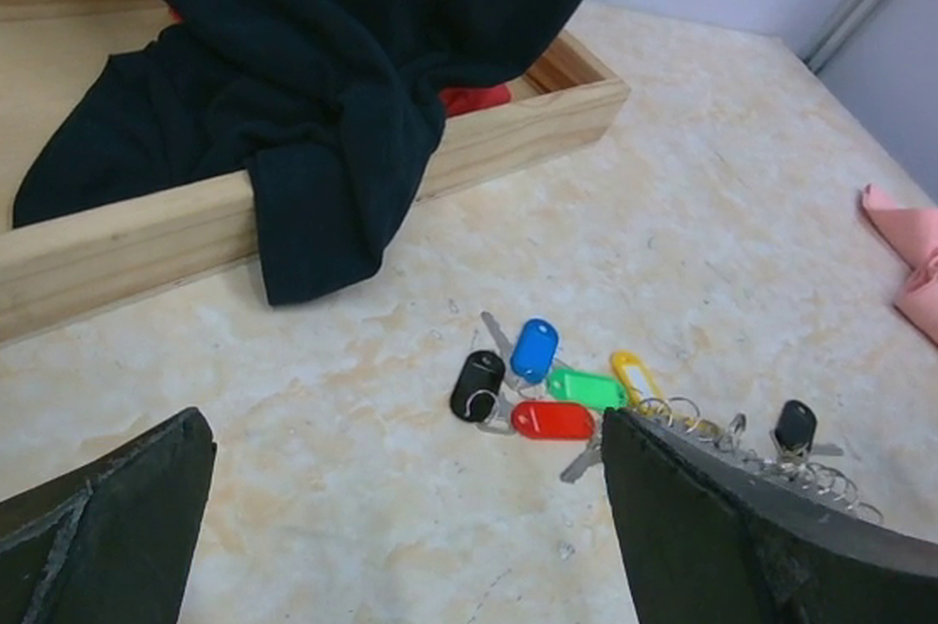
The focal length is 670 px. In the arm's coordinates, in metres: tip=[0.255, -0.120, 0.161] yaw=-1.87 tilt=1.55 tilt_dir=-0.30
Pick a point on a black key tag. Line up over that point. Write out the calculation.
Black key tag: at (472, 402)
Going straight down, the gripper lands at: (300, 615)
Gap right in the image ≈ 0.075 m
Gap up in the image ≈ 0.110 m
Image right, in the arm's axes = (cos(yaw), sin(yaw)) = (cos(-1.87), sin(-1.87)) = (-0.295, -0.956)
Image up, in the arm's axes = (-sin(yaw), cos(yaw)) = (0.956, -0.295)
Move = gap right × image right + gap up × image up = 0.075 × (-0.295, -0.956) + 0.110 × (0.956, -0.295) = (0.083, -0.104) m
Target = tip + move = (0.255, -0.120) + (0.083, -0.104) = (0.338, -0.224) m
Distance to move = √(0.083² + (-0.104)²) = 0.133 m
Lined up before moving (within 0.02 m)? 0.133 ≥ 0.02, so no
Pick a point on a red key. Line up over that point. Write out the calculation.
Red key: at (536, 419)
Going straight down, the gripper lands at: (300, 615)
Gap right in the image ≈ 0.111 m
Gap up in the image ≈ 0.108 m
Image right, in the arm's axes = (cos(yaw), sin(yaw)) = (cos(-1.87), sin(-1.87)) = (-0.295, -0.956)
Image up, in the arm's axes = (-sin(yaw), cos(yaw)) = (0.956, -0.295)
Move = gap right × image right + gap up × image up = 0.111 × (-0.295, -0.956) + 0.108 × (0.956, -0.295) = (0.071, -0.138) m
Target = tip + move = (0.255, -0.120) + (0.071, -0.138) = (0.326, -0.258) m
Distance to move = √(0.071² + (-0.138)²) = 0.155 m
Lined up before moving (within 0.02 m)? 0.155 ≥ 0.02, so no
